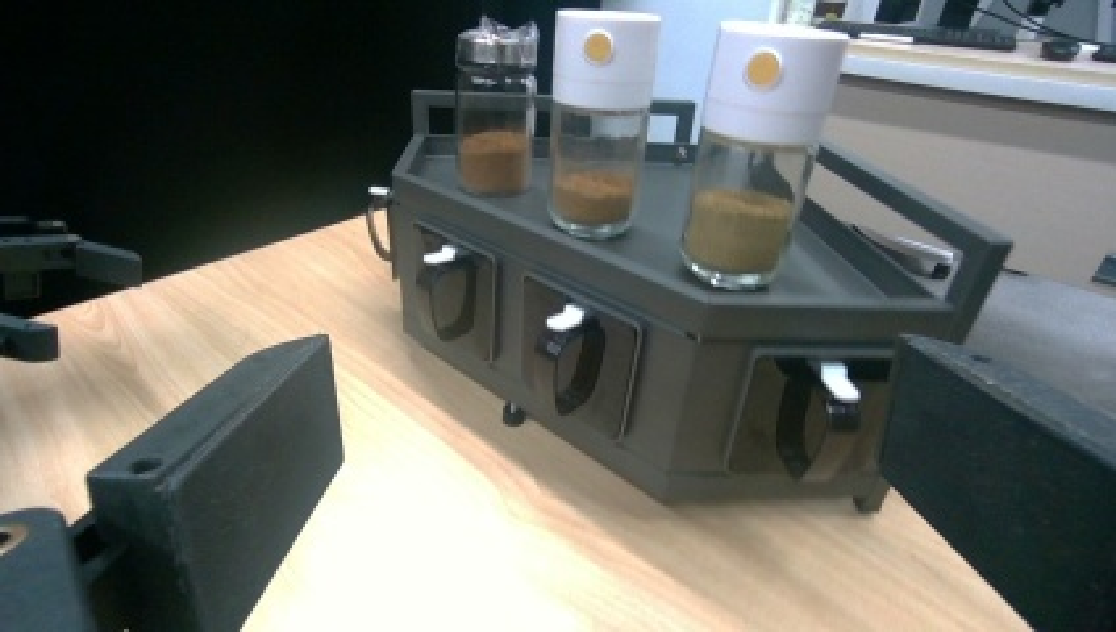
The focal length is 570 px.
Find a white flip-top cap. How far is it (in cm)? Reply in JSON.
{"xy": [606, 40], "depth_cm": 33.3}
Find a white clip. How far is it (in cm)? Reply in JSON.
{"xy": [564, 322], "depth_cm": 31.6}
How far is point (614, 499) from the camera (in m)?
0.366
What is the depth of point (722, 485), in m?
0.334
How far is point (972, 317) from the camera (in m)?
0.276
